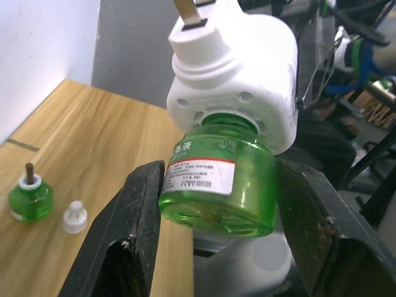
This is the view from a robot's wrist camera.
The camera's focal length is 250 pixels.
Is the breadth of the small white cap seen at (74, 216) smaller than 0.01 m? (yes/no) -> no
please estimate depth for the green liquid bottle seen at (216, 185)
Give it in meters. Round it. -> 0.07 m
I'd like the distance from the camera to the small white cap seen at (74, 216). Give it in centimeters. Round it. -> 28 cm
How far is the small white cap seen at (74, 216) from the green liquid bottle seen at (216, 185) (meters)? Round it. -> 0.26 m
